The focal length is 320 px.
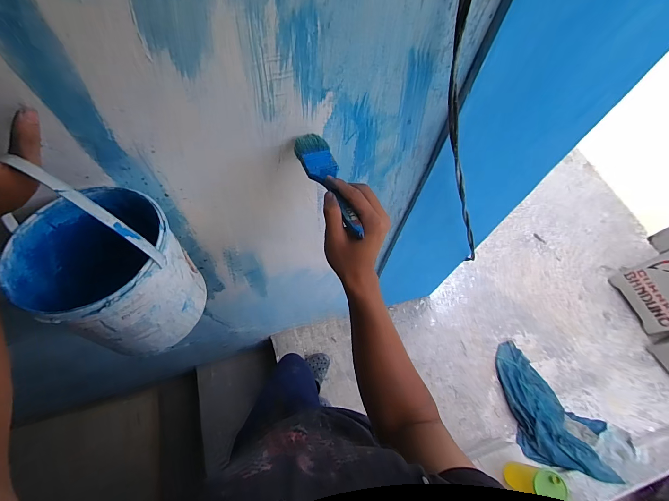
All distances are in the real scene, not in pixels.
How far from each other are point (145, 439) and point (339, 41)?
1827mm

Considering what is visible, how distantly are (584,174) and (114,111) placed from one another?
223.3 centimetres

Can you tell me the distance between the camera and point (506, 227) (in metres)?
1.708

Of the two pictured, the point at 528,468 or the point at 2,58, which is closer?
the point at 2,58

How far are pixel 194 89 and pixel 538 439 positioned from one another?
1.604m

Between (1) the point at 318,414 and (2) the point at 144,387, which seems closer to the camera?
(1) the point at 318,414

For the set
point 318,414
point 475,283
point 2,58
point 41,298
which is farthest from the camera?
point 475,283

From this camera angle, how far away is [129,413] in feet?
4.858

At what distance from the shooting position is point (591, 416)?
132.8cm

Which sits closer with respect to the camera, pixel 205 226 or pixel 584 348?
pixel 205 226

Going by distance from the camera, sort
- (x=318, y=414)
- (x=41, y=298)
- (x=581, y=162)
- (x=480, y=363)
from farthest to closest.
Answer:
(x=581, y=162), (x=480, y=363), (x=318, y=414), (x=41, y=298)

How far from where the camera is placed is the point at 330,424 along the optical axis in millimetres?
500

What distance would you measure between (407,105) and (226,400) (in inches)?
59.52

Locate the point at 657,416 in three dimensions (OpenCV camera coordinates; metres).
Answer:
(1.282, 0.659, 1.324)

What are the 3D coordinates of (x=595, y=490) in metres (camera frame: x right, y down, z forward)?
(0.941, 0.866, 1.201)

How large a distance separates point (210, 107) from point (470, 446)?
58.45 inches

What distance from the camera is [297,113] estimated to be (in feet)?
1.385

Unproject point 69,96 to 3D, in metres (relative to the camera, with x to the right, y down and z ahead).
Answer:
(-0.262, -0.153, 0.313)

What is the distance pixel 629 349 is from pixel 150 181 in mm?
1923

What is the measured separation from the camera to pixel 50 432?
125.4 cm

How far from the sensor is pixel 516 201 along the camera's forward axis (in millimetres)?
849

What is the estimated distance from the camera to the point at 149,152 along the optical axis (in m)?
0.403

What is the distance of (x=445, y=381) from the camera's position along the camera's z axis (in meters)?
1.405
